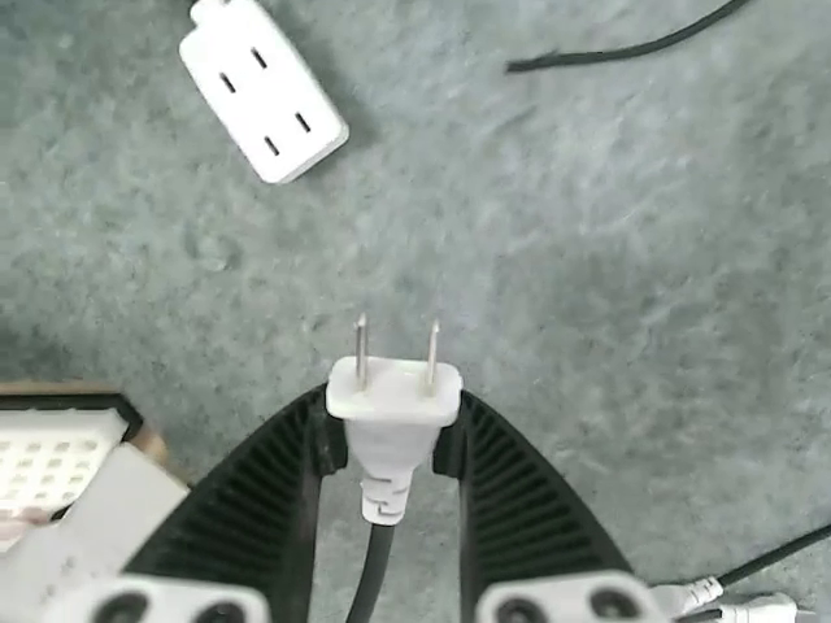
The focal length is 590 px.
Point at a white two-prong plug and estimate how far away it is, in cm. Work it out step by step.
Position in the image: (394, 388)
Endpoints: (329, 382), (435, 440)
Apparent span = √((435 - 329)² + (440 - 382)²) = 121 px
Actual span ≈ 2.6 cm
Depth = focal length · actual span / apparent span = 590 · 2.6 / 121 = 12.7 cm
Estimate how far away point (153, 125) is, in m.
0.196
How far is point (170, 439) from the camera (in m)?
0.242
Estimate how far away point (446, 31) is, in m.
0.187
